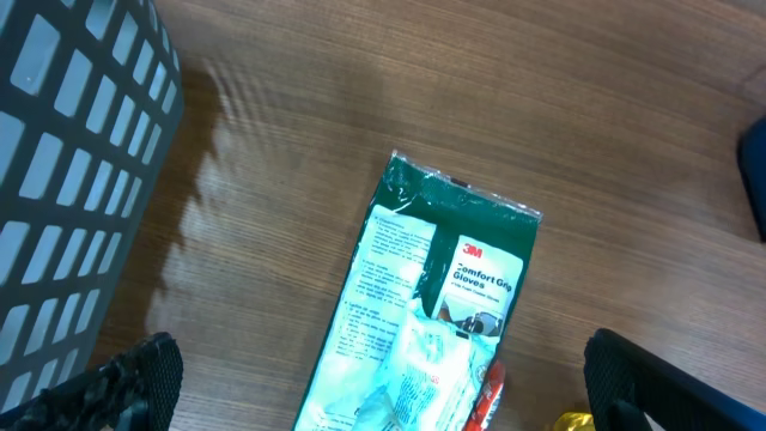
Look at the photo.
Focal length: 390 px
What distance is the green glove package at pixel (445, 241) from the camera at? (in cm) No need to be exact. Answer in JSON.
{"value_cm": 30}
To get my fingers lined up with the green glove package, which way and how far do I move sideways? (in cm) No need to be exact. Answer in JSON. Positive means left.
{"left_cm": -5}
